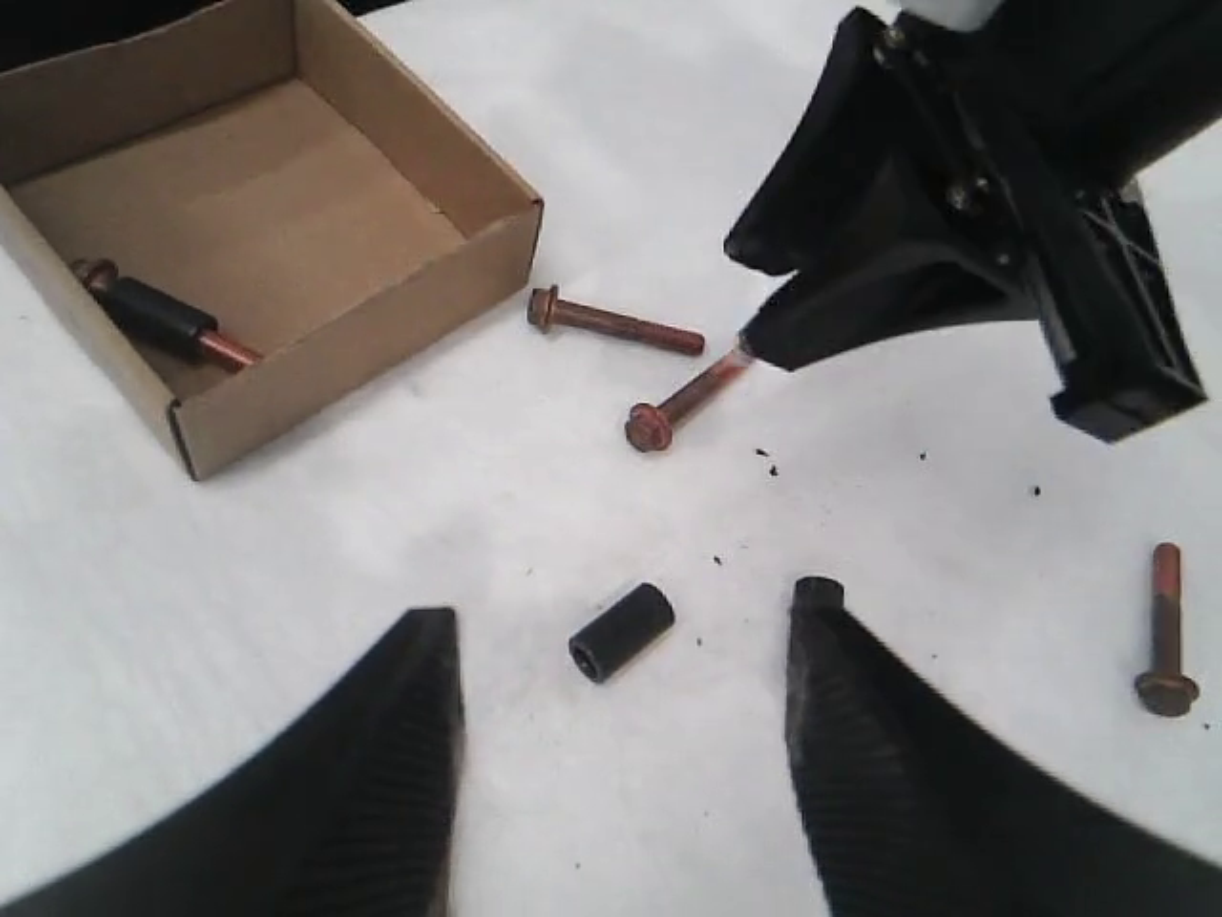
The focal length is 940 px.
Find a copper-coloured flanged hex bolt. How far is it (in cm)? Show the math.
Position in the image: (548, 310)
Endpoints: (530, 305), (697, 333)
Size in pixels = sqrt((697 - 530)^2 + (333 - 305)^2) = 169 px
Physical size ≈ 7.0 cm
Distance = focal length * physical size / size in pixels = 940 * 7.0 / 169 = 38.9 cm
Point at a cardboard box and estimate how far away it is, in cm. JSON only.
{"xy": [260, 167], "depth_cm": 38.7}
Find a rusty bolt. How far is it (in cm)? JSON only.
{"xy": [652, 425], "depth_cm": 35.3}
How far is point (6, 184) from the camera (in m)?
0.352
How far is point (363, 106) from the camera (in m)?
0.392
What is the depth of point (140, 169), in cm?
37.2
